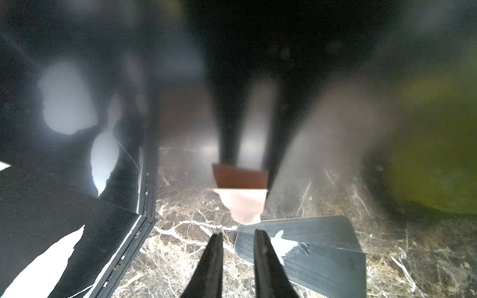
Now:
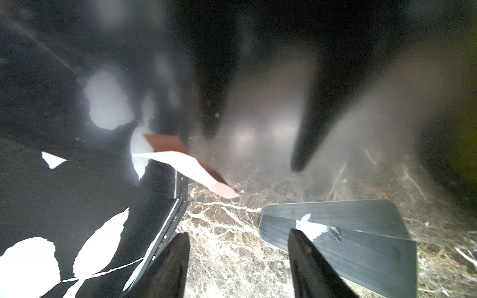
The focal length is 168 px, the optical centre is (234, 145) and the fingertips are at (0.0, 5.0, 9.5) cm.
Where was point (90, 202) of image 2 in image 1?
[36, 220]
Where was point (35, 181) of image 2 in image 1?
out of view
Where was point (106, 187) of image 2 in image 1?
[60, 200]
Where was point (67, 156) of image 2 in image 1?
[13, 162]
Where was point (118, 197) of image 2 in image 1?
[73, 212]
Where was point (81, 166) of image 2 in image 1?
[28, 174]
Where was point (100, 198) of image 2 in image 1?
[50, 215]
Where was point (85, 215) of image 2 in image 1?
[28, 236]
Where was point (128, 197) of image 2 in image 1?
[85, 212]
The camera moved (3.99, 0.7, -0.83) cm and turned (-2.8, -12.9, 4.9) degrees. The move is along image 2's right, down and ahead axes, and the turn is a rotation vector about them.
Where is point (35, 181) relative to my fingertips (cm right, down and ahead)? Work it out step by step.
In image 1: out of view, so can't triangulate
Estimated depth ≈ 17.4 cm
Right of the camera ≈ -20.7 cm
Down from the camera ≈ 3.6 cm
Offset = (right, down, depth) − fingertips = (-20.7, 3.6, 17.4) − (0.0, 5.0, 9.5) = (-20.7, -1.4, 7.9) cm
Would the fingertips close on that exact spot? no
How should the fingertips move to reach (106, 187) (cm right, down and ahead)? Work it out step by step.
In image 1: (60, 200)
Lens distortion: small
Without the rotation = (60, 200) rotated by (2.8, 12.9, -4.9) degrees = (130, 193)
Shift in x = 130 − 106 = 24 px
Pixels from centre = 130 − 234 = -104 px
Depth = (focal length × move right − pixels from centre × move ahead) ÷ shift = (168 × 3.99 − (-104) × (-0.83)) ÷ 24 = (670.32 − 86.32) ÷ 24 = 584 ÷ 24 = 24.3 cm
Right of the camera ≈ -18.5 cm
Down from the camera ≈ 5.8 cm
Offset = (right, down, depth) − fingertips = (-18.5, 5.8, 24.3) − (0.0, 5.0, 9.5) = (-18.5, 0.8, 14.8) cm
Would the fingertips close on that exact spot? no
